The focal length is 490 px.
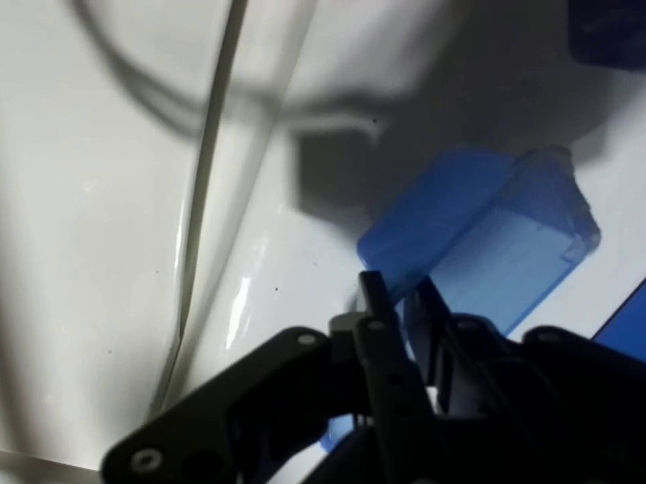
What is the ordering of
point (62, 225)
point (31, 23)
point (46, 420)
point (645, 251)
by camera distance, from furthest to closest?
point (645, 251) > point (46, 420) > point (62, 225) > point (31, 23)

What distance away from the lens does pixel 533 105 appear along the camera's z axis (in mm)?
228

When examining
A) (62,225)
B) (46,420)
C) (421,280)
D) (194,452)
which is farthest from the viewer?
(46,420)

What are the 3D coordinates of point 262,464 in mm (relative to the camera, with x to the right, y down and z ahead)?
(-13, 46, 102)

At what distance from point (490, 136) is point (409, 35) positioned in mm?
60

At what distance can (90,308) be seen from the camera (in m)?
0.222

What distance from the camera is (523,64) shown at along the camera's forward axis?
219 mm

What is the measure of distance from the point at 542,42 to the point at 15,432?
0.311 m

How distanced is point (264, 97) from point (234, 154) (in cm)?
2.6

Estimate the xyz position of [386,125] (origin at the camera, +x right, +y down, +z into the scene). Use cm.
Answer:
(2.6, -4.9, 20.7)

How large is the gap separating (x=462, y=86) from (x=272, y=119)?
8.3 centimetres

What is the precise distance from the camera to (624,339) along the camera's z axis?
281 millimetres

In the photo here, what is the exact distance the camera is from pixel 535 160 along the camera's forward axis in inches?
6.24

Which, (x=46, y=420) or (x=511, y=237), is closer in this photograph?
(x=511, y=237)

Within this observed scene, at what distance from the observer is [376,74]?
0.652 feet

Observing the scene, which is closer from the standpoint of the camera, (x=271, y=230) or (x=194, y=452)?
(x=194, y=452)

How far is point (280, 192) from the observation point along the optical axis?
20.3 cm

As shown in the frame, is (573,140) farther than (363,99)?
Yes

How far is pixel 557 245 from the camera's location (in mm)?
169

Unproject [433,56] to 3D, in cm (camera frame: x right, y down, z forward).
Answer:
(4.5, -7.6, 20.4)

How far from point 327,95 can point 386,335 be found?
110 mm

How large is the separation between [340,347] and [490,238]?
7.4cm

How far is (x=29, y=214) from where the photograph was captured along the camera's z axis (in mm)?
209
